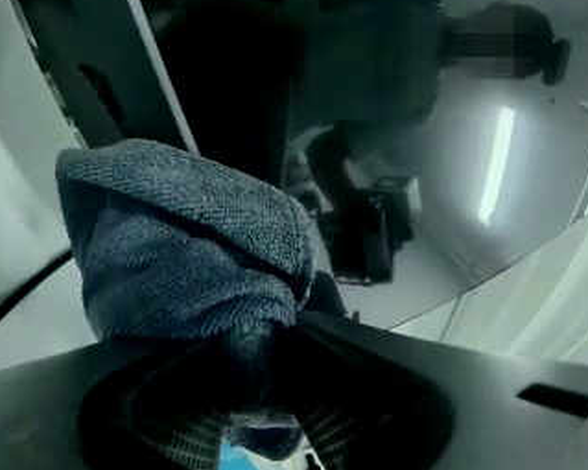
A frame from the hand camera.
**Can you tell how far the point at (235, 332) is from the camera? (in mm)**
That's 88 mm.

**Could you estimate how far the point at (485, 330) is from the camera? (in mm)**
1338 mm, roughly.

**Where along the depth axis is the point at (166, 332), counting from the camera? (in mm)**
I'd estimate 79 mm.

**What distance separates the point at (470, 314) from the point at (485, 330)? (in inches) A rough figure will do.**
~5 in

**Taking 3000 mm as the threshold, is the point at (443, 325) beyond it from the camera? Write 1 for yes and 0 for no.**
0

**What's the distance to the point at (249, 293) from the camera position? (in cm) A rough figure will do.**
Around 9 cm.

